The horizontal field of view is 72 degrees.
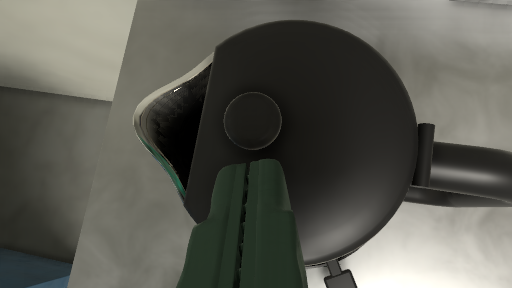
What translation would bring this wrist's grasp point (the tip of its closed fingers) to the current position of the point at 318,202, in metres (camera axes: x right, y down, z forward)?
(0.027, 0.017, 0.007)

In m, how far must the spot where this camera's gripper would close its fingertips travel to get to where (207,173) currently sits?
0.029

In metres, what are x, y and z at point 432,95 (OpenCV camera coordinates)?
(0.185, -0.051, 0.372)

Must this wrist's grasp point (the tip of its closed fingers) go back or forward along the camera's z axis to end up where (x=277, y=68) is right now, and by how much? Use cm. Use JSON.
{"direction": "forward", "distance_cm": 2.0}

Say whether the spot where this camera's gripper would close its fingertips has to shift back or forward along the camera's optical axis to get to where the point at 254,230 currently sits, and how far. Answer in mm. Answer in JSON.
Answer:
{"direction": "back", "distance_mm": 56}

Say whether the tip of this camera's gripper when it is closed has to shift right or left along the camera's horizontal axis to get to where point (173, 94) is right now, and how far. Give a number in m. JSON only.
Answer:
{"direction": "left", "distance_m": 0.044}

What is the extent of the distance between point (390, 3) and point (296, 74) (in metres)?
0.295

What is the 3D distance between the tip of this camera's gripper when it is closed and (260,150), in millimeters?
15

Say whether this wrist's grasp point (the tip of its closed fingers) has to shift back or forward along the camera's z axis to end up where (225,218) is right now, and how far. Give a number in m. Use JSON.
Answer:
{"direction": "back", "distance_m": 0.051}

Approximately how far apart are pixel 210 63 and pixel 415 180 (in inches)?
4.47

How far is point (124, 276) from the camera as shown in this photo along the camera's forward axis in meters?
0.385

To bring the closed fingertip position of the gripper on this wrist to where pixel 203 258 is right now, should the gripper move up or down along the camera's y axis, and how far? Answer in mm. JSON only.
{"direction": "down", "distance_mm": 19}

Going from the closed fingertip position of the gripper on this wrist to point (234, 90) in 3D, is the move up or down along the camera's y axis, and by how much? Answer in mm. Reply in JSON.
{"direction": "up", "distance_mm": 33}

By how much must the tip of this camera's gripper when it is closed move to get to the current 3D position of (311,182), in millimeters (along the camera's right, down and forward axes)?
(24, 9, 8)

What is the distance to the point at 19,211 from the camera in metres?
1.382

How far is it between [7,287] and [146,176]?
863 mm

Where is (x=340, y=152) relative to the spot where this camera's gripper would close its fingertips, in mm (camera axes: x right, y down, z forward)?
(37, -4, 9)

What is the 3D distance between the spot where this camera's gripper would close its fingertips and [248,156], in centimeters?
1.5

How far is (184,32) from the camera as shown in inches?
16.83

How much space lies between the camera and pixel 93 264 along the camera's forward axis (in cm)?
39.2
